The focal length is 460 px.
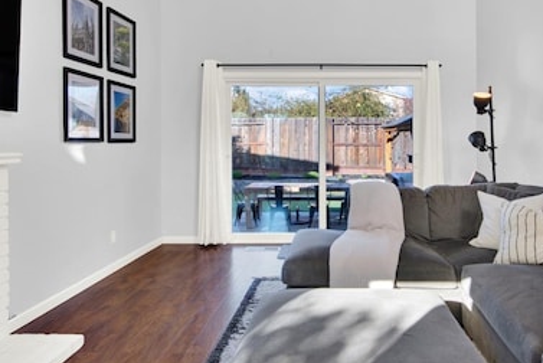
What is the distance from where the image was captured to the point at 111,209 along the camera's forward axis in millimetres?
4294

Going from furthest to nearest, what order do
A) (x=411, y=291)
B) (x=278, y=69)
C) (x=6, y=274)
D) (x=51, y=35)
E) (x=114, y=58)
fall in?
(x=278, y=69) > (x=114, y=58) > (x=51, y=35) > (x=6, y=274) > (x=411, y=291)

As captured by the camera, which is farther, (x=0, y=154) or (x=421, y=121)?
(x=421, y=121)

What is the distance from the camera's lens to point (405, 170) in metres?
5.24

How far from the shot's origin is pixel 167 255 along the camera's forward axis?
4.93 meters

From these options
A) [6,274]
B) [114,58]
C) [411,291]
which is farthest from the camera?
[114,58]

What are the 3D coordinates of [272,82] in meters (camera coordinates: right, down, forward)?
(0.03, -1.14, 5.26)

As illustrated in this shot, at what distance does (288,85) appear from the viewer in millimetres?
5296

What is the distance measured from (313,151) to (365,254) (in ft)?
8.26

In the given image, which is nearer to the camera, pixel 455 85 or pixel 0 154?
pixel 0 154

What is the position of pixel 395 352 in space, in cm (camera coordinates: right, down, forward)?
(43, 59, 160)

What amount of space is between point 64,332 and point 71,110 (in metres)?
1.57

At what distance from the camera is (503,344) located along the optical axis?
2.03 m

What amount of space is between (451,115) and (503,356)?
3.52 meters

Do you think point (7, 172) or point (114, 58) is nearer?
point (7, 172)

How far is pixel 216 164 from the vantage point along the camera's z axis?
17.3 ft

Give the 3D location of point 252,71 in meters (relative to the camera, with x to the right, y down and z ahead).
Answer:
(-0.20, -1.27, 5.24)

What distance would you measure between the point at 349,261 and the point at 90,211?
2189 millimetres

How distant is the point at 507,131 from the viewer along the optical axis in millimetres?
4260

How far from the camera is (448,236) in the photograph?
3445 millimetres

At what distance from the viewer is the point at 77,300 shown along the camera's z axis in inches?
143

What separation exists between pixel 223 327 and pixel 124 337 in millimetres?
582

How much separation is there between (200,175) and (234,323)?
2.49m
